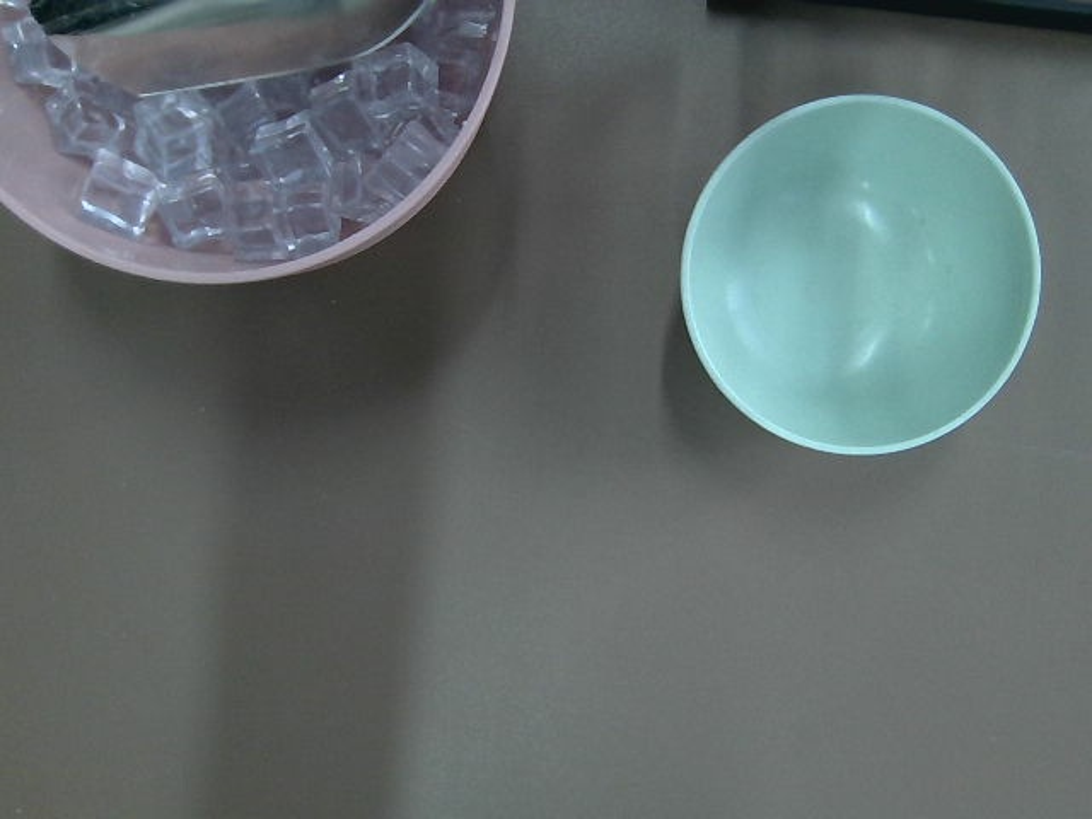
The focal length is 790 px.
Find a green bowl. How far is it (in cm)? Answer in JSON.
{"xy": [862, 248], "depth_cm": 34.5}
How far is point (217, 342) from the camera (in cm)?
35.2
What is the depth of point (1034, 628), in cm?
35.6
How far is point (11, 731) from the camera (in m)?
0.36
